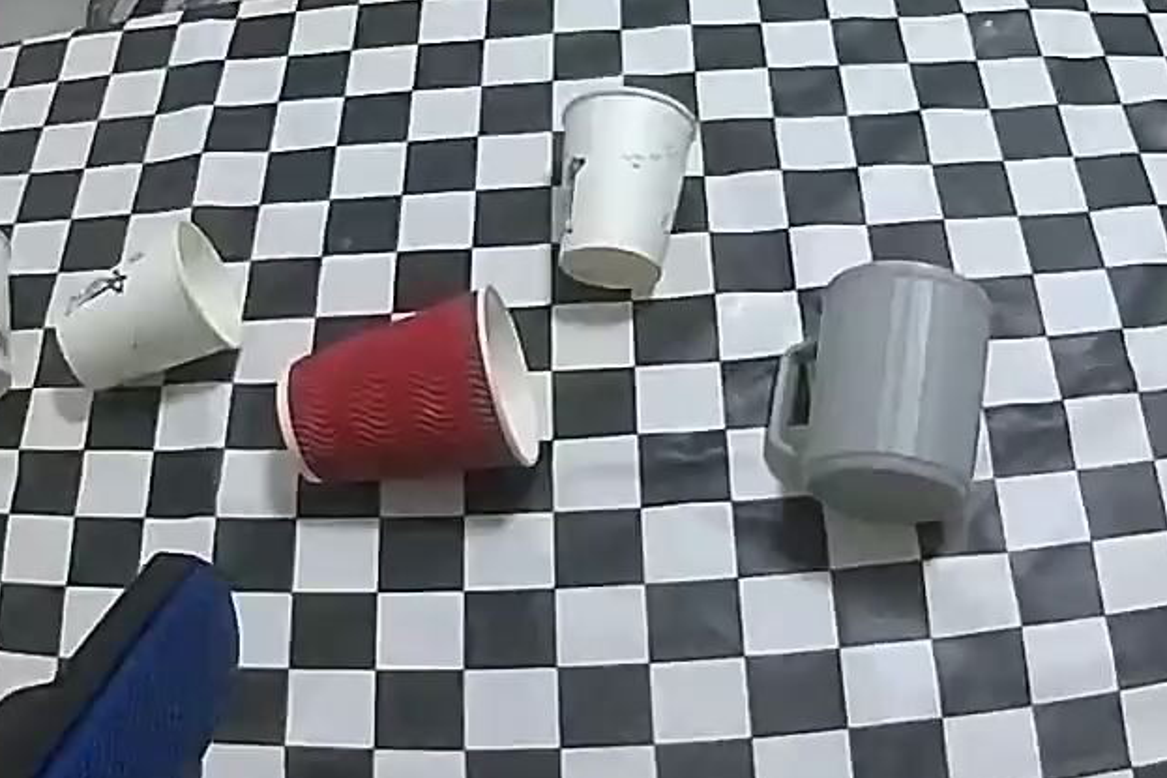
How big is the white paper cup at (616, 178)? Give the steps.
Real span ≈ 10.6 cm
Endpoints: (590, 286), (639, 88)
Apparent span = √((639 - 590)² + (286 - 88)²) = 204 px
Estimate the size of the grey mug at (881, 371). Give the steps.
Real span ≈ 11.9 cm
Endpoints: (860, 515), (898, 261)
Apparent span = √((898 - 860)² + (515 - 261)²) = 257 px
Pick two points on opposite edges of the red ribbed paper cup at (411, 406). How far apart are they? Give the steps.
Real span ≈ 7.1 cm
Endpoints: (384, 326), (434, 473)
Apparent span = √((434 - 384)² + (473 - 326)²) = 155 px
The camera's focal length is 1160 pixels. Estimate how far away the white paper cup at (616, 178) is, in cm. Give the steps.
Depth = focal length · real span / apparent span = 1160 · 10.6 / 204 = 60.3 cm
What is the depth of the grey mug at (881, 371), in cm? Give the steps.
Depth = focal length · real span / apparent span = 1160 · 11.9 / 257 = 53.7 cm
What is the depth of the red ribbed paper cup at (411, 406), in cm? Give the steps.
Depth = focal length · real span / apparent span = 1160 · 7.1 / 155 = 53.1 cm
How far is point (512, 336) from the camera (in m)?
0.576
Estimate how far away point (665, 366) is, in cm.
59.6
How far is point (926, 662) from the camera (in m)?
0.512
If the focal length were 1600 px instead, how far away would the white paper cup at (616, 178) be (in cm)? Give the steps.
Depth = focal length · real span / apparent span = 1600 · 10.6 / 204 = 83.1 cm
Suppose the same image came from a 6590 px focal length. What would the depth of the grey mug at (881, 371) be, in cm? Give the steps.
Depth = focal length · real span / apparent span = 6590 · 11.9 / 257 = 305.1 cm
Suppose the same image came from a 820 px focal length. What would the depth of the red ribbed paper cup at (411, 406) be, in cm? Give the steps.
Depth = focal length · real span / apparent span = 820 · 7.1 / 155 = 37.6 cm
